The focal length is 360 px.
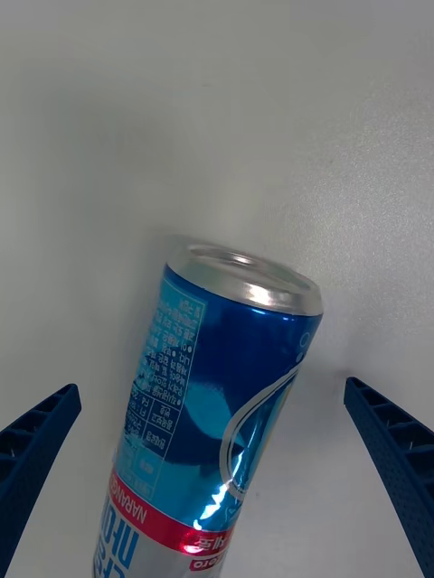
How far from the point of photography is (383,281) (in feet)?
0.40

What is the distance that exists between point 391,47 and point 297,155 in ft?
0.13

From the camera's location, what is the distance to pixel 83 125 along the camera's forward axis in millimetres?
130

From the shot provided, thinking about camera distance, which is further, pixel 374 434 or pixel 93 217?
pixel 93 217

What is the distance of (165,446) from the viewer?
0.11m

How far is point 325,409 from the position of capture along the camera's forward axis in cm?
13.9

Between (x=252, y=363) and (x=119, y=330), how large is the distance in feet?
0.24

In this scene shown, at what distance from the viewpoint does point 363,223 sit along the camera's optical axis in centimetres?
11.9

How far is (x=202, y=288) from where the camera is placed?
0.09m

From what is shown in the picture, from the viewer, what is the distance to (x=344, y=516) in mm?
148

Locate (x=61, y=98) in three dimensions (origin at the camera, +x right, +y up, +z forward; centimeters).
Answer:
(-5.6, 7.1, 12.9)

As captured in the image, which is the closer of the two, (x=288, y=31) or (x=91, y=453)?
(x=288, y=31)

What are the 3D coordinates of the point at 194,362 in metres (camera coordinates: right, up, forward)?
(-0.006, -0.020, 0.099)

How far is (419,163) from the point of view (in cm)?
11.0

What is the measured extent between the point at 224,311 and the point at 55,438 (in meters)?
0.07

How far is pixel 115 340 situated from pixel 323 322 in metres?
0.09

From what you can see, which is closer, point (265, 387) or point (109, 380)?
point (265, 387)

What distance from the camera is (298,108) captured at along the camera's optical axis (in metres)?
0.12

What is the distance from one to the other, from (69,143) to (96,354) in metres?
0.09

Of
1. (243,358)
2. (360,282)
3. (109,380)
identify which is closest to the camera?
(243,358)

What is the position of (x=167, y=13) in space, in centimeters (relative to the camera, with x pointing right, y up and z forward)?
(-1.6, 9.0, 11.4)

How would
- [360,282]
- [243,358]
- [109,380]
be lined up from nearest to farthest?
[243,358]
[360,282]
[109,380]

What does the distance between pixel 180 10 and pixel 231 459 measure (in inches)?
5.58
